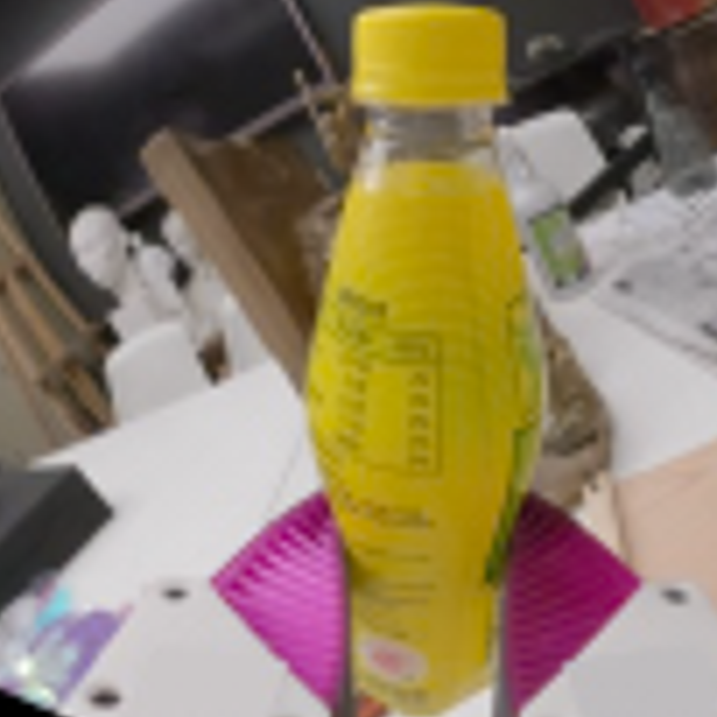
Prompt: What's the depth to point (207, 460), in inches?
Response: approx. 36.5 in

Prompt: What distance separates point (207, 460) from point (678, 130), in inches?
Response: approx. 33.5 in

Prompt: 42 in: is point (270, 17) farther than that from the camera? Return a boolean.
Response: true

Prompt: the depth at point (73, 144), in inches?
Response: approx. 97.2 in

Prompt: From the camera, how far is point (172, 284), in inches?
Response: approx. 96.6 in

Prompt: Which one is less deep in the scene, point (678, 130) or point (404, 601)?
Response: point (404, 601)

